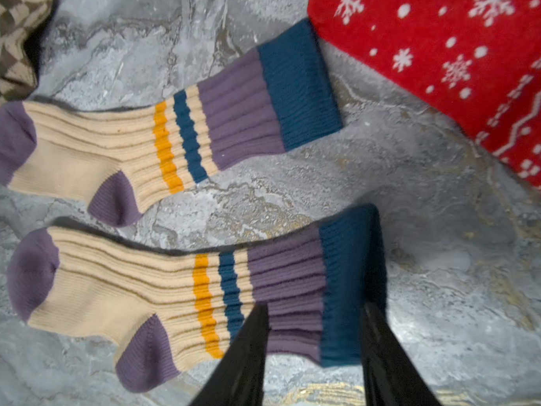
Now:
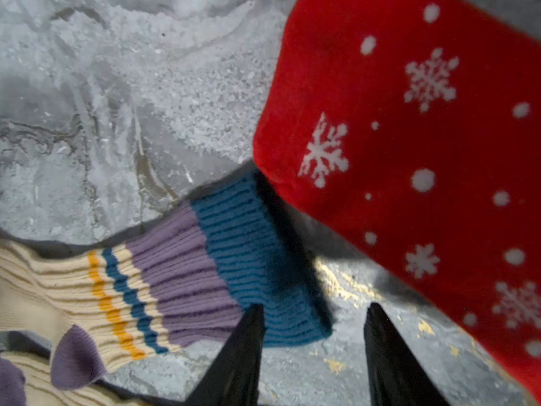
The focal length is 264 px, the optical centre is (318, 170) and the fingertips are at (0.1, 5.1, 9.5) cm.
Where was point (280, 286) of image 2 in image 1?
[312, 90]
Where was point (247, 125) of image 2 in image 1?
[302, 1]
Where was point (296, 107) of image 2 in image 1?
out of view
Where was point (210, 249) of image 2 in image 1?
[265, 73]
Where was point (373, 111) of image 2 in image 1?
out of view
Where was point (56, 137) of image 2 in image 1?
[156, 24]
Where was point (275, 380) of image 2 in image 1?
[292, 189]
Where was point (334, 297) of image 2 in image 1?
[345, 106]
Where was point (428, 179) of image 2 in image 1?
[406, 9]
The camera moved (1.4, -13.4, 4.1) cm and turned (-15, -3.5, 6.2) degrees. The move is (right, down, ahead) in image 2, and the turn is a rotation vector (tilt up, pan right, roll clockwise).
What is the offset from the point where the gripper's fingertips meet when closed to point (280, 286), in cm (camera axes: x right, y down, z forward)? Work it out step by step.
Match in image 1: (312, 90)
Lens distortion: small
With the camera's turn undone = (312, 90) rotated by (15, 3.5, -6.2) degrees = (315, 7)
Shift in y = 7 - 286 = -279 px
Pixels from centre = 7 - 170 = -163 px
Depth = (focal length · move down - pixels from centre · move ahead) / shift = (264 · (-13.4) - (-163) · 4.1) / (-279) = (-3537.6 - (-668.3)) / (-279) = -2869.3 / (-279) = 10.3 cm
Right of the camera ≈ -1.5 cm
Down from the camera ≈ 4.2 cm
From the fingertips = (right, down, depth) - fingertips = (-1.5, 4.2, 10.3) - (0.1, 5.1, 9.5) = (-1.6, -0.9, 0.8) cm
Between the fingers? maybe
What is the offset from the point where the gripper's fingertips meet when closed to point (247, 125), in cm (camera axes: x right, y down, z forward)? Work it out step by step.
Match in image 1: (302, 1)
Lens distortion: small, but non-square pixels can throw off triangulation
Depth ≈ 10.9 cm
Right of the camera = (x - centre x) · depth / focal length = (247 - 318) · 10.9 / 264 = -2.9 cm
Down from the camera = (y - centre y) · depth / focal length = (125 - 170) · 10.9 / 264 = -1.9 cm
From the fingertips = (right, down, depth) - fingertips = (-2.9, -1.9, 10.9) - (0.1, 5.1, 9.5) = (-3.0, -7.0, 1.4) cm
Between the fingers? no
